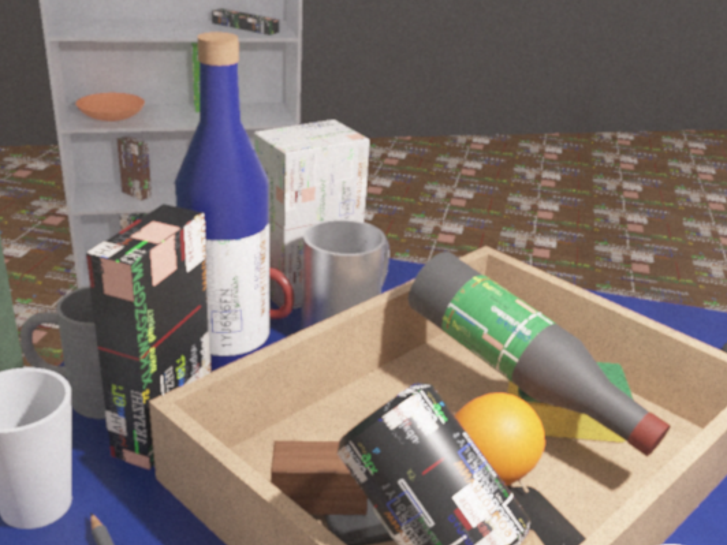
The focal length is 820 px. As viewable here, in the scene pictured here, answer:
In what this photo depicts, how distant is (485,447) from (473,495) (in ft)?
0.441

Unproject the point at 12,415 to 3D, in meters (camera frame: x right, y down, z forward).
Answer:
(-0.254, 0.104, 0.588)

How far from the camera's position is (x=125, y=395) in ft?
1.994

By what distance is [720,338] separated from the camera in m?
0.863

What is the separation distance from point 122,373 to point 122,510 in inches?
3.97

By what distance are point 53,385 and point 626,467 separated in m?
0.451

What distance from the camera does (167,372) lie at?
0.628 metres

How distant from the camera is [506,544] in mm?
445

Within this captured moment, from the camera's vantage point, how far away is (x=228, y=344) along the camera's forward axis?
2.315 feet

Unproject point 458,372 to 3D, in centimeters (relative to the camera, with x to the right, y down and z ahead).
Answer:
(8.9, 9.5, 77.3)

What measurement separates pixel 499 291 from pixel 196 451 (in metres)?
0.280

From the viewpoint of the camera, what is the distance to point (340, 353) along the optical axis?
71.8 cm

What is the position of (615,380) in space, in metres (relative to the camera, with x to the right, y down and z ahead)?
(0.216, 0.093, 0.706)

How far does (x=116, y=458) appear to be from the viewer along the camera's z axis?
645mm

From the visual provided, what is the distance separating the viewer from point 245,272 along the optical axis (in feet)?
2.228

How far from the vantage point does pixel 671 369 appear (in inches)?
28.53
